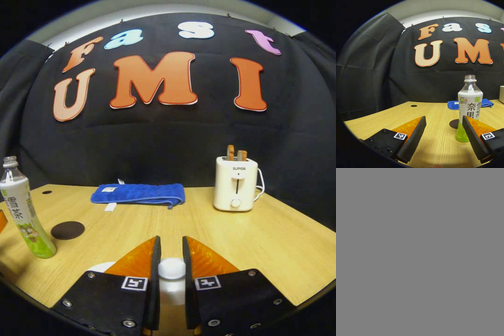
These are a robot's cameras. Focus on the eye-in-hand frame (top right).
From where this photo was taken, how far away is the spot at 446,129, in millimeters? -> Somewhere near 226 millimeters.
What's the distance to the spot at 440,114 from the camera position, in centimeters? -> It's roughly 38.5 centimeters from the lens.
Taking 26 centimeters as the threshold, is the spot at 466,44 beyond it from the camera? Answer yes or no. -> yes
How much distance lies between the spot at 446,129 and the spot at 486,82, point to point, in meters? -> roughly 0.553 meters
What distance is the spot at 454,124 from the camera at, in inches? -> 9.6 inches.
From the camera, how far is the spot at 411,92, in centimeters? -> Roughly 69.1 centimeters.
